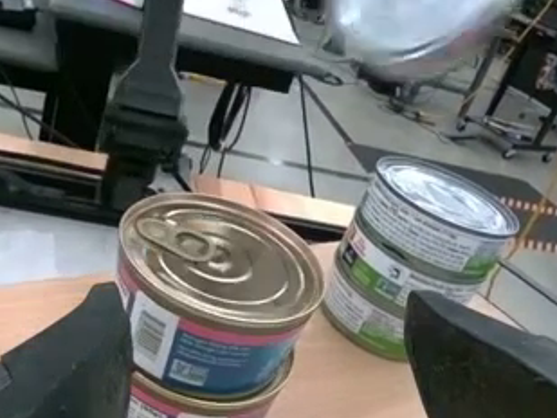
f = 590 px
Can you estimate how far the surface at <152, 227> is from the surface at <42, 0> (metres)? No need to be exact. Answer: roughly 1.03 metres
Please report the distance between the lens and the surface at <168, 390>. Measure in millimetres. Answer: roughly 214 millimetres
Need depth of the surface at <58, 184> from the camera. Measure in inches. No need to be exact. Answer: roughly 26 inches
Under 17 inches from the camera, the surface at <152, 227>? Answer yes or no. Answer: yes
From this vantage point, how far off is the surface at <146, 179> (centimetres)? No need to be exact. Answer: roughly 64 centimetres
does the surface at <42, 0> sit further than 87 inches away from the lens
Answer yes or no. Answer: no
